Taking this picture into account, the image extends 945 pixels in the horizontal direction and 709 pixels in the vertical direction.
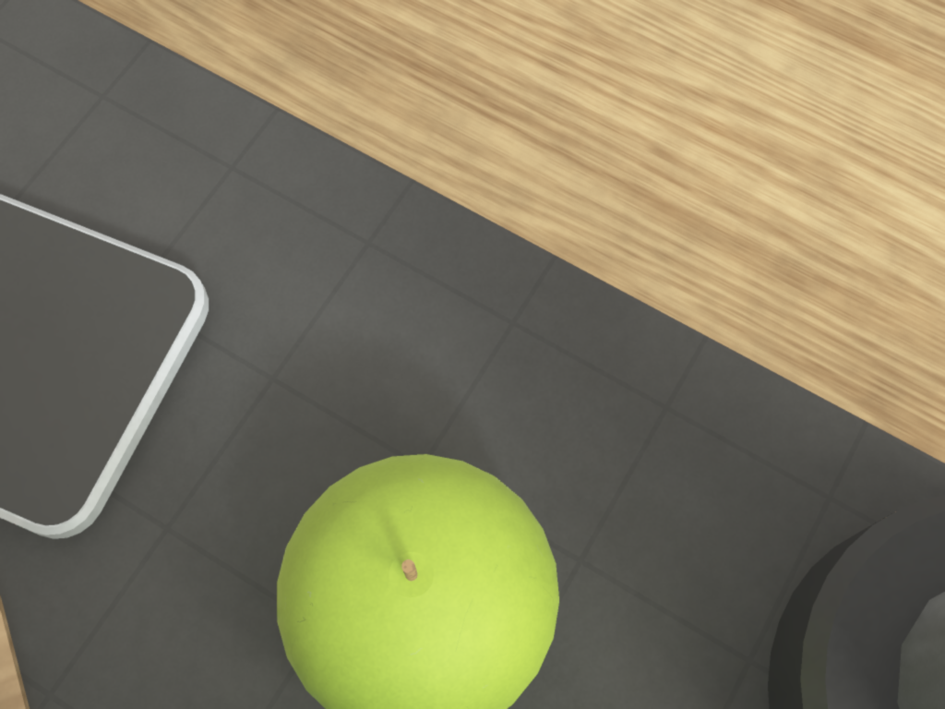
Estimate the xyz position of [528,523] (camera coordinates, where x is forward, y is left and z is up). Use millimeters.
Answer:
(225, -12, -36)

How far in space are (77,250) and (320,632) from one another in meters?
0.135

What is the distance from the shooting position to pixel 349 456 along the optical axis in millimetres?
275

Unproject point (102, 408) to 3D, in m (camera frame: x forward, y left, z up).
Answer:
(0.268, 0.094, -0.014)

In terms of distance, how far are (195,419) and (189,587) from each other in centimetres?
4.4

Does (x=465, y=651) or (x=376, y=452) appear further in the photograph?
(x=376, y=452)

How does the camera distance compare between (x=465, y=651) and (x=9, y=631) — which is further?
(x=9, y=631)

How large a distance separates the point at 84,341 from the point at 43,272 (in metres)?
0.024

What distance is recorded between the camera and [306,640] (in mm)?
213

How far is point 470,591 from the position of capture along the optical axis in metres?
0.208

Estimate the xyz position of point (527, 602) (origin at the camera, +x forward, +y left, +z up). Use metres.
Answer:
(0.215, -0.011, -0.050)

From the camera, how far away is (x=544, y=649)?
0.224m

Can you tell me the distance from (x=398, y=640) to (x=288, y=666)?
0.063 metres

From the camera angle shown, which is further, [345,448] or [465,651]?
[345,448]

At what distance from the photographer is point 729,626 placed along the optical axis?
0.260m

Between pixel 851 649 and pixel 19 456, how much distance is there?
201 mm

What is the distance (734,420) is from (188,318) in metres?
0.146

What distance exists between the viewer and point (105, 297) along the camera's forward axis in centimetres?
27.9

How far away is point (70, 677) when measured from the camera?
0.839 feet

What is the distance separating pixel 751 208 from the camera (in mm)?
1056

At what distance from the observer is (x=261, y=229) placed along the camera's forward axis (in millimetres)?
298
